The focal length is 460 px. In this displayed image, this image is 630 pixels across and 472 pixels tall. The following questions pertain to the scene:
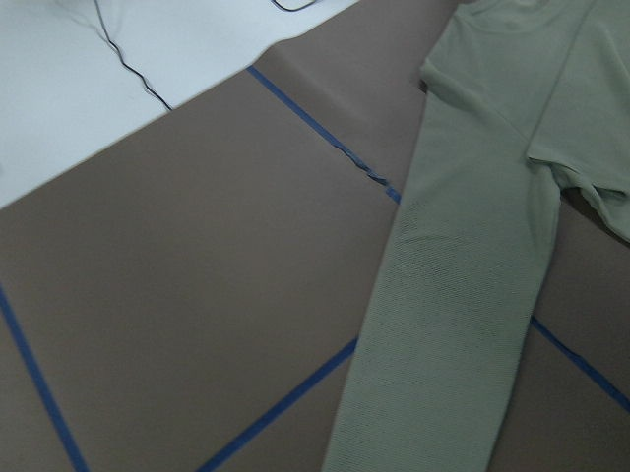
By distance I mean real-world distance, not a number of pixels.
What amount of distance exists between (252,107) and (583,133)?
402 mm

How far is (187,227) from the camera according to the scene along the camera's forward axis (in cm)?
50.0

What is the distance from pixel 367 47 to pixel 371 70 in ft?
0.15

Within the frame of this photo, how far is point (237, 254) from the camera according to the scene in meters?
0.48

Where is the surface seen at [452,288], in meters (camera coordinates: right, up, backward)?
(0.138, -0.050, -0.462)

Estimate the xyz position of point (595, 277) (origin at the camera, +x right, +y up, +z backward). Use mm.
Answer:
(287, -40, -468)

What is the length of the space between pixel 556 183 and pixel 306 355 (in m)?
0.34

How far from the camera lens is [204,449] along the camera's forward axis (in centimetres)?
39.5

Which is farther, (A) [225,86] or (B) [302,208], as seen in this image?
(A) [225,86]

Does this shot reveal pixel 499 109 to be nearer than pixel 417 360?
No

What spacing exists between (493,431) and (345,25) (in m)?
0.55

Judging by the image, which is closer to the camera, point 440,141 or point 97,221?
point 97,221

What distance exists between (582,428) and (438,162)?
30.2 centimetres

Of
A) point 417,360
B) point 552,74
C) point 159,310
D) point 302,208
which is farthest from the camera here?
point 552,74

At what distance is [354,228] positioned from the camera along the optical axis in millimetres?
493

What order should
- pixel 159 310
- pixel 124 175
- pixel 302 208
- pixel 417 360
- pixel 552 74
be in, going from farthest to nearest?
1. pixel 552 74
2. pixel 124 175
3. pixel 302 208
4. pixel 159 310
5. pixel 417 360

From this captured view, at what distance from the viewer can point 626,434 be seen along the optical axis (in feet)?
1.32

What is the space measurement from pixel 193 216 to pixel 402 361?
0.881 ft

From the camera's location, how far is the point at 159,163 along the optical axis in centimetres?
54.6

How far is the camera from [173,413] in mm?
410

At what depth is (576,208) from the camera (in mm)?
507

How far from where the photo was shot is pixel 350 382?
1.388 feet

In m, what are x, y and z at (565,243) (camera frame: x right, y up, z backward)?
(0.267, -0.005, -0.488)
